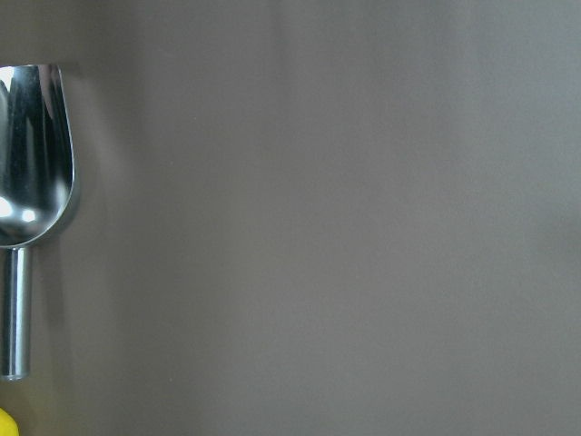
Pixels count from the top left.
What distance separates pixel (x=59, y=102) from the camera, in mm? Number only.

332

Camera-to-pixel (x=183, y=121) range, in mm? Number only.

344

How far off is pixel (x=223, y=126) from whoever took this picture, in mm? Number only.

343

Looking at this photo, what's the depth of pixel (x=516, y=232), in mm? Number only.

339

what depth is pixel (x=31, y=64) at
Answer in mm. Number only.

345

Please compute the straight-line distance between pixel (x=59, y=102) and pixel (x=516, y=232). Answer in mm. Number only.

380

